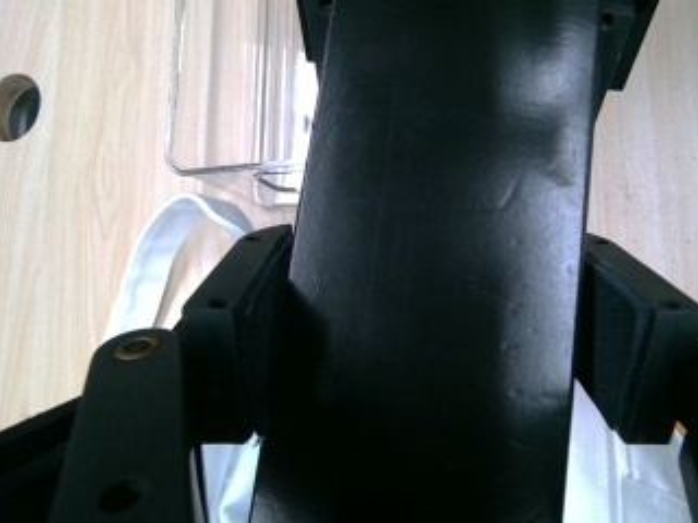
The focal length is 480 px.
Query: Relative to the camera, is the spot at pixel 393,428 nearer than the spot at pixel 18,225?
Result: Yes
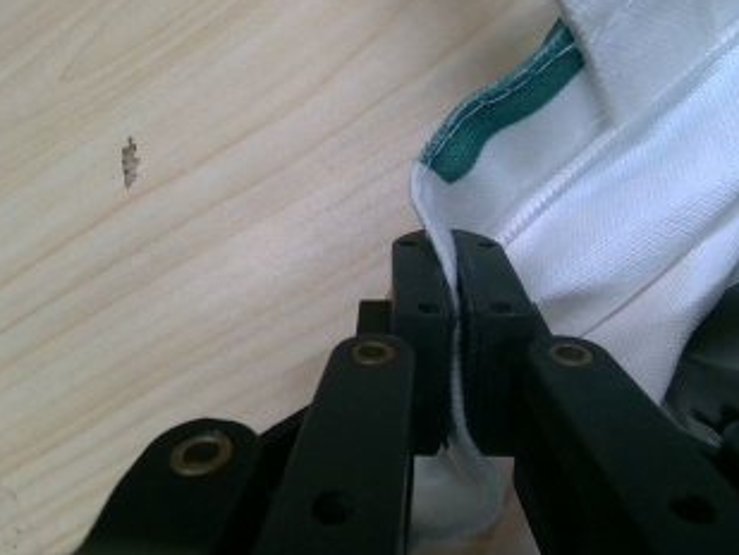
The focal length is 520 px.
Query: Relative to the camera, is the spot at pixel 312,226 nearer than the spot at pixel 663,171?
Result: No
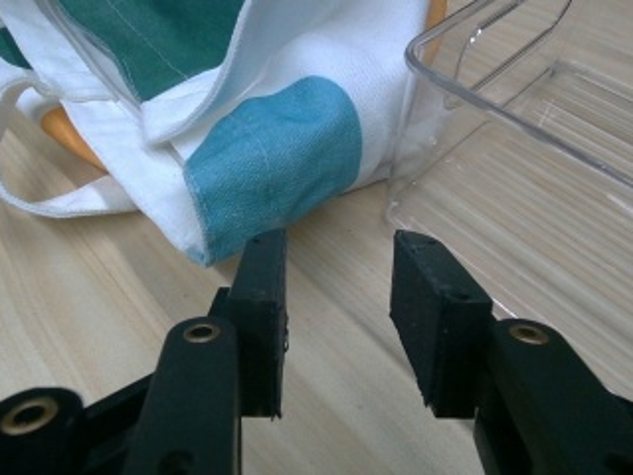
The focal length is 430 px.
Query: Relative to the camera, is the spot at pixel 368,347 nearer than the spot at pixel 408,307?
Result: No
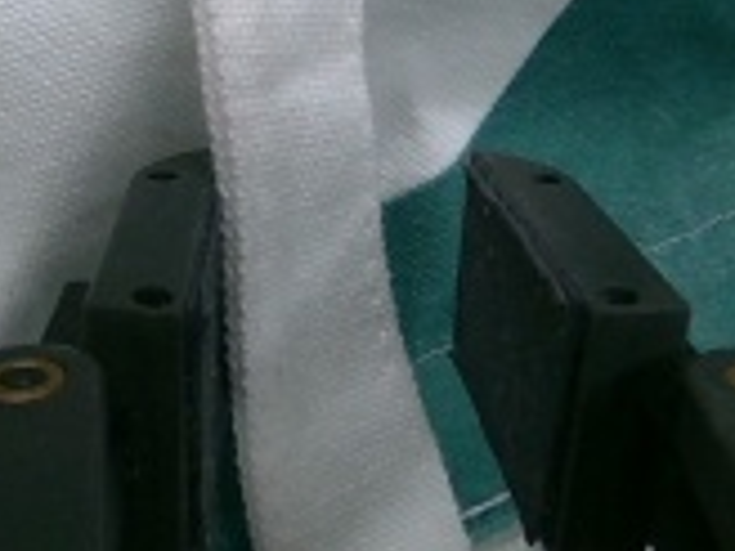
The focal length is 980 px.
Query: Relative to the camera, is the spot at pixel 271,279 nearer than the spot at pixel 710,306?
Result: Yes
